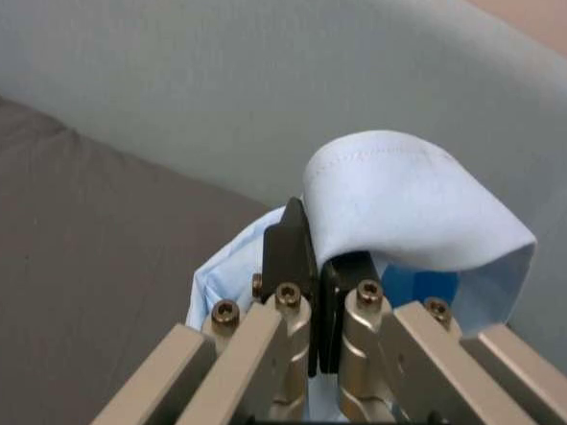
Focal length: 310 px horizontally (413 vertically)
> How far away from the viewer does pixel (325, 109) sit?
Approximately 21.6 in.
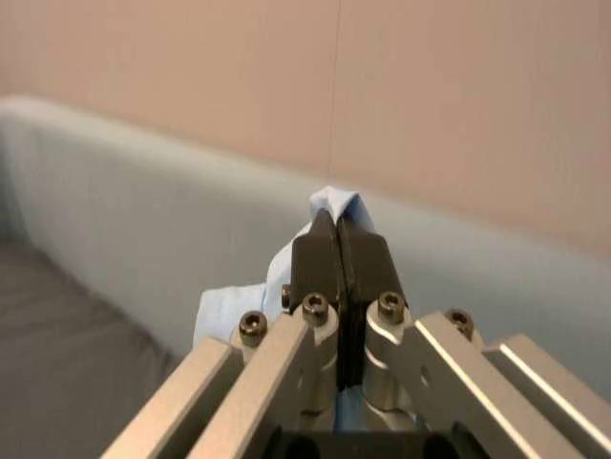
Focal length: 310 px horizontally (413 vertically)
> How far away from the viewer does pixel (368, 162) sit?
Approximately 22.2 in.
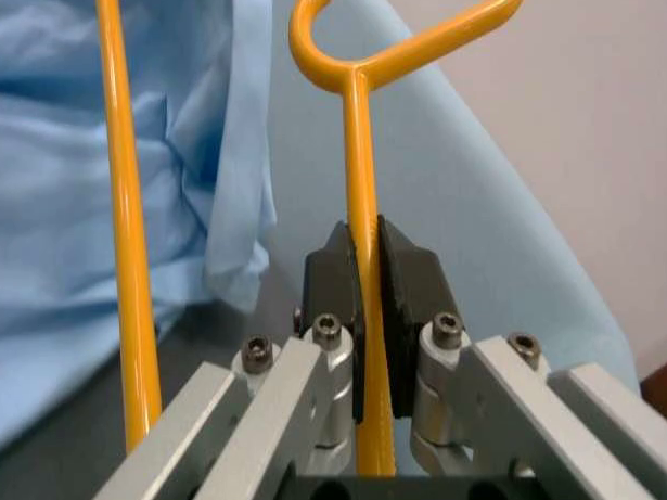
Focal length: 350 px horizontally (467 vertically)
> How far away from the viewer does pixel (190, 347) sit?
Approximately 13.3 in.
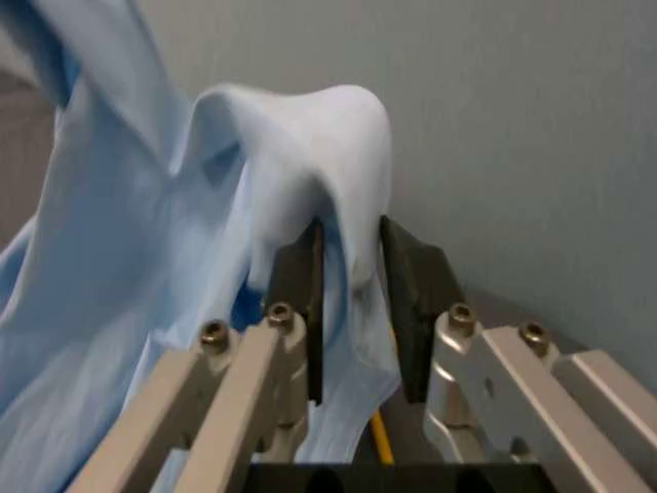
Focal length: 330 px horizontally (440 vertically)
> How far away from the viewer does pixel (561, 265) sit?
Approximately 14.5 in.
